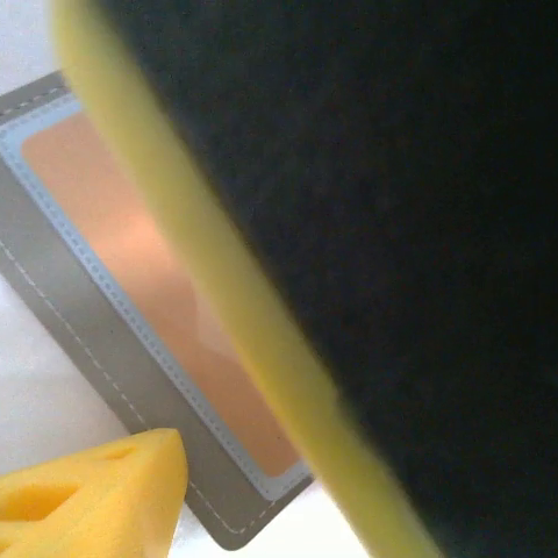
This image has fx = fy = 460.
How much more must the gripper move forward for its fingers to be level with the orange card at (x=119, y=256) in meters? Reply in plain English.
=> Along the tool axis, the orange card at (x=119, y=256) sits beyond the tool tip by 0.020 meters.
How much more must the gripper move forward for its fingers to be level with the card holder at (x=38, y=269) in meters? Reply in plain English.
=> Along the tool axis, the card holder at (x=38, y=269) sits beyond the tool tip by 0.015 meters.
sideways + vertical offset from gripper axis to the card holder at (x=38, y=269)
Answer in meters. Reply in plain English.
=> To line the gripper up with the card holder at (x=38, y=269) in its own frame, it should move 0.063 meters to the left and 0.034 meters up.
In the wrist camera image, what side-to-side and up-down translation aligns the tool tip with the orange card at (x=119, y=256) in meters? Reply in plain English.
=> Lining up the fingers on the orange card at (x=119, y=256) means moving them 0.049 meters to the left and 0.034 meters up.
